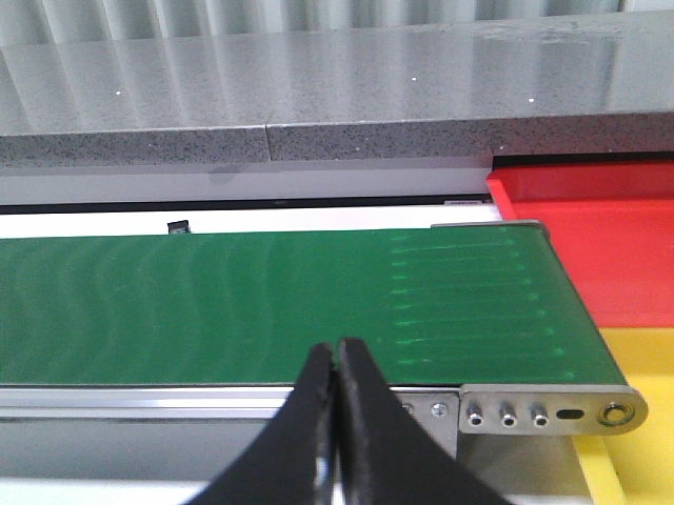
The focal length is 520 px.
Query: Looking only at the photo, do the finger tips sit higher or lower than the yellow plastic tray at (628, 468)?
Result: higher
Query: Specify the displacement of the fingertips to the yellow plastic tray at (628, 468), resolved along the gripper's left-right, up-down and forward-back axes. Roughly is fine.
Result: right by 15 cm, down by 13 cm, forward by 11 cm
